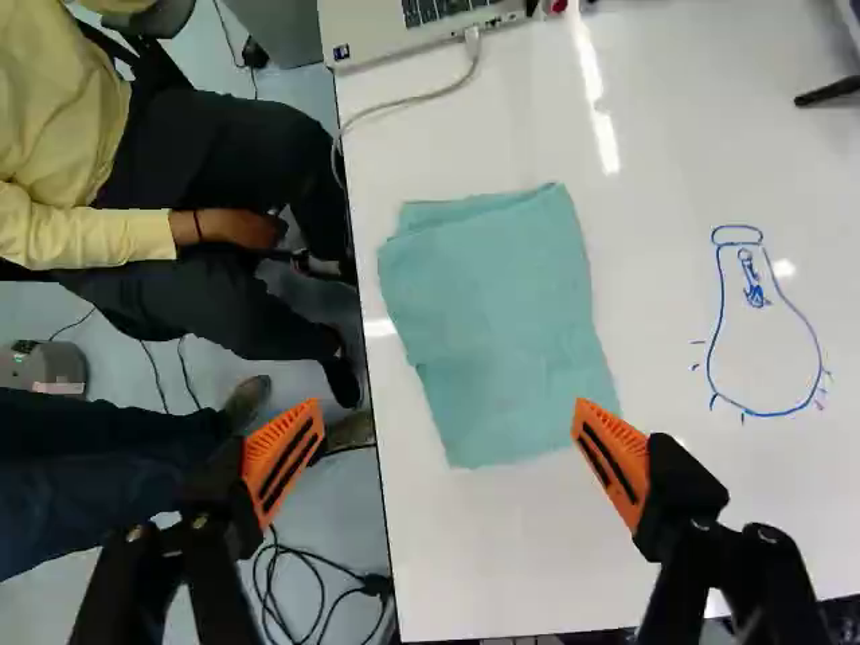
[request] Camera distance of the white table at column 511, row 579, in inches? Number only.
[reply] 10
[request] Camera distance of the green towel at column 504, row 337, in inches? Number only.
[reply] 11
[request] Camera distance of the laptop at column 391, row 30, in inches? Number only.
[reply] 13
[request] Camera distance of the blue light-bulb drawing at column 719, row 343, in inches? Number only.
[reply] 11
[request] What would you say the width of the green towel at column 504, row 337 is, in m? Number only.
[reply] 0.17
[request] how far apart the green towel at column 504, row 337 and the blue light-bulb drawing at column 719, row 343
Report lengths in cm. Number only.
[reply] 18
